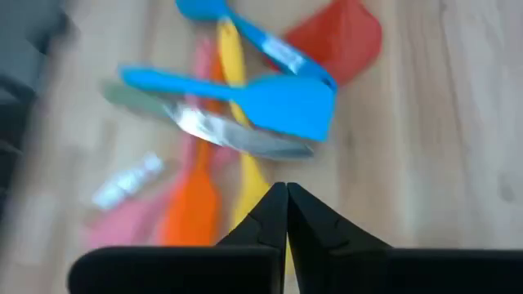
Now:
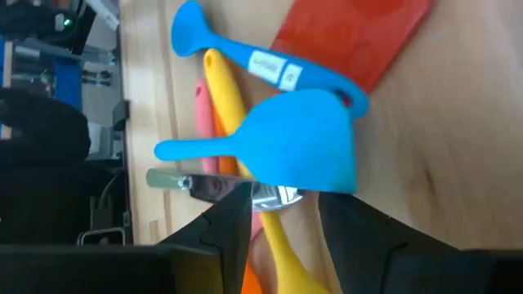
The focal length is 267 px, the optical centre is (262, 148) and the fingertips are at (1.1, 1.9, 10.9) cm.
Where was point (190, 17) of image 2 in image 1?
out of view
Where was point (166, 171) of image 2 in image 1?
[140, 93]
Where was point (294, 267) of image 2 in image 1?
[262, 179]
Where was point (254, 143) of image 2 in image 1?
[261, 99]
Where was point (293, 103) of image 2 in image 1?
[299, 83]
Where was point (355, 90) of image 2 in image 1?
[335, 83]
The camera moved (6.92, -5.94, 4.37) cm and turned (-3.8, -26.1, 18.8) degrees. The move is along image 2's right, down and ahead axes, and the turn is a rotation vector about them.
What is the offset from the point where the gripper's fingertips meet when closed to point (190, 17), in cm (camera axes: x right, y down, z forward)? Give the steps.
In image 1: out of view, so can't triangulate
Depth by eye ~ 20.1 cm
Right of the camera = (x - centre x) * depth / focal length = (190 - 262) * 20.1 / 267 = -5.4 cm
Down from the camera = (y - centre y) * depth / focal length = (17 - 148) * 20.1 / 267 = -9.9 cm
From the fingertips = (right, down, depth) - fingertips = (-5.4, -9.9, 20.1) - (1.1, 1.9, 10.9) = (-6.5, -11.8, 9.2) cm
Would closing now pinch that exact spot? no
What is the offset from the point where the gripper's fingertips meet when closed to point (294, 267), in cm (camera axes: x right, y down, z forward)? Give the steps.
In image 1: (262, 179)
Lens distortion: small
With the camera's turn undone = (262, 179) rotated by (3.8, 26.1, -18.8) degrees = (399, 140)
Disparity in y = 140 - 267 = -127 px
Pixels from centre = 140 - 148 = -8 px
Depth = (focal length * move down - pixels from centre * move ahead) / disparity = (267 * (-5.94) - (-8) * 4.37) / (-127) = (-1585.98 - (-34.96)) / (-127) = -1551.02 / (-127) = 12.2 cm
Right of the camera = (x - centre x) * depth / focal length = (294 - 262) * 12.2 / 267 = 1.5 cm
Down from the camera = (y - centre y) * depth / focal length = (267 - 148) * 12.2 / 267 = 5.4 cm
From the fingertips = (right, down, depth) - fingertips = (1.5, 5.4, 12.2) - (1.1, 1.9, 10.9) = (0.4, 3.5, 1.3) cm
Would closing now pinch that exact spot? no
